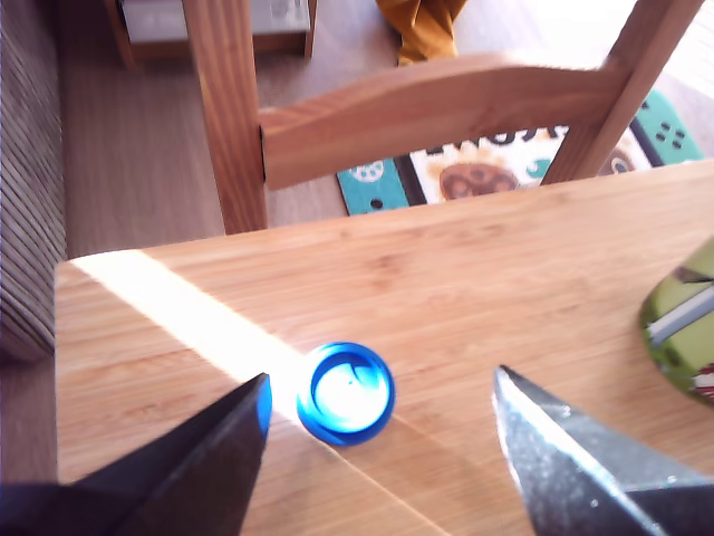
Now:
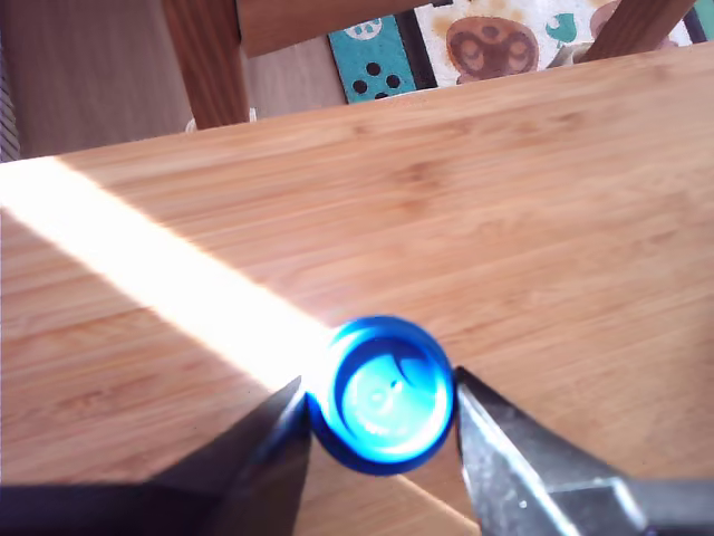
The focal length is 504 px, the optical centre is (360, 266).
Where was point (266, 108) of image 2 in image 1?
hidden
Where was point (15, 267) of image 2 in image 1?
[105, 319]
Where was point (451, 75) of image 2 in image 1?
hidden
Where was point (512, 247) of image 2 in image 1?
[454, 313]
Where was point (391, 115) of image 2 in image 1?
[366, 224]
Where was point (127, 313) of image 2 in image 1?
[178, 351]
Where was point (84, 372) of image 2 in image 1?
[145, 391]
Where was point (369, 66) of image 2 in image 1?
[373, 201]
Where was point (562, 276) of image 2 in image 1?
[492, 335]
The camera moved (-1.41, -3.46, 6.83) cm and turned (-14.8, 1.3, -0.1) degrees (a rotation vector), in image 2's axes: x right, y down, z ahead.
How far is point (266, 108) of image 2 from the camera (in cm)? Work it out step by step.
Same point in image 1: hidden, so can't triangulate
Depth by eye ≈ 93.7 cm
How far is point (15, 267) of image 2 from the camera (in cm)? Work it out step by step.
Same point in image 1: (105, 319)
Lens distortion: small
With the camera's turn undone = (105, 319) rotated by (14.8, -1.3, 0.1) degrees = (89, 187)
Shift in y = 187 - 267 = -80 px
Pixels from centre = 187 - 266 = -79 px
Depth = (focal length × move down - pixels from centre × move ahead) / shift = (504 × (-3.46) - (-79) × 6.83) / (-80) = (-1743.84 - (-539.57)) / (-80) = -1204.27 / (-80) = 15.1 cm
